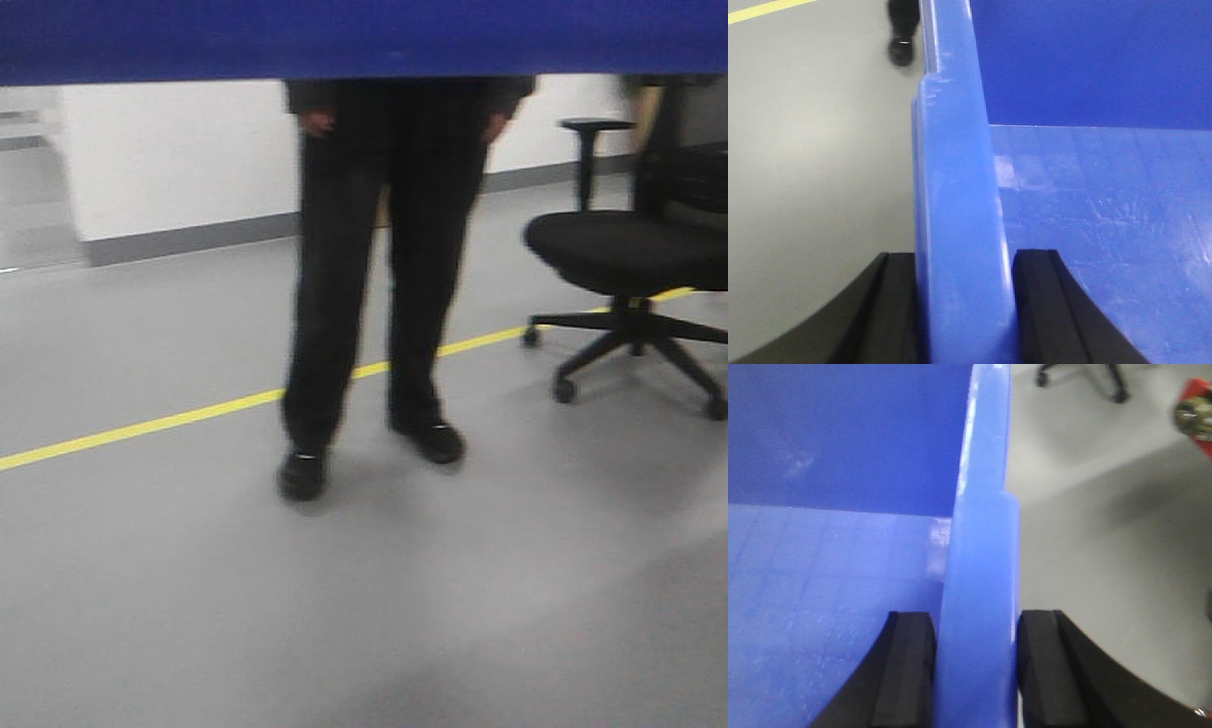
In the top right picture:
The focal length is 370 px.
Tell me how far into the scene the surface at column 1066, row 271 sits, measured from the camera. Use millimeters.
99 mm.
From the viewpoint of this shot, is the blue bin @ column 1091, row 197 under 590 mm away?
Yes.
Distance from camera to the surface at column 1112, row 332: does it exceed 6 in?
No.
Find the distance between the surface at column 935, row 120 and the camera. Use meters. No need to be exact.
0.10 m.
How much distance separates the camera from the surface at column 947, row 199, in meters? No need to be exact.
0.10 m.
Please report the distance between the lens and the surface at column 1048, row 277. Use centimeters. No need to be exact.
9 cm.
